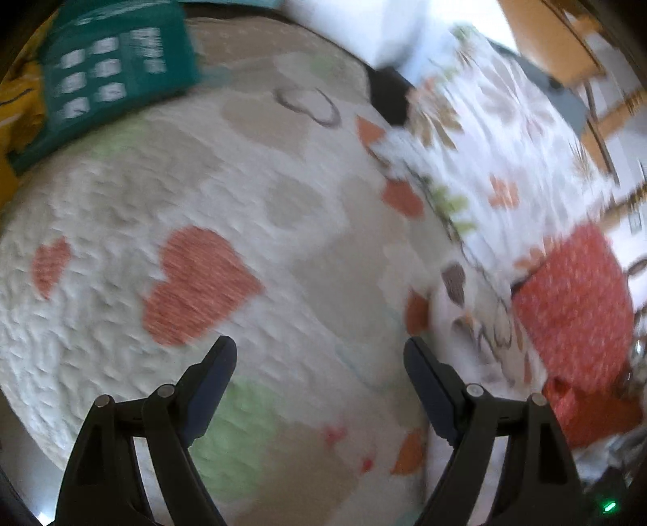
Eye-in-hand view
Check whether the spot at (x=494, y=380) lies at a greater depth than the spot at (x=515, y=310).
no
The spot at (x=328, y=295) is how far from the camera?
23.0 cm
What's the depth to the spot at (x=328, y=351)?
20.8 cm
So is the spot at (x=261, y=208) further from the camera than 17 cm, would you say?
yes
